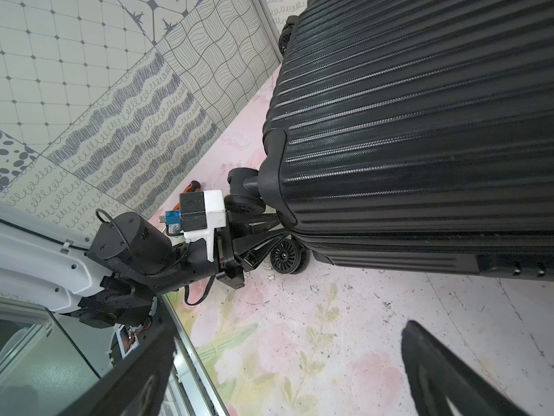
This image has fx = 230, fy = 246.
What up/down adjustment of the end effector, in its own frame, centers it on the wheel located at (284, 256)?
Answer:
6.4 inches down
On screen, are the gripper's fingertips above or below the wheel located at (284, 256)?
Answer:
below
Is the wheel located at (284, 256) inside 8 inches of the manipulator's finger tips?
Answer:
no
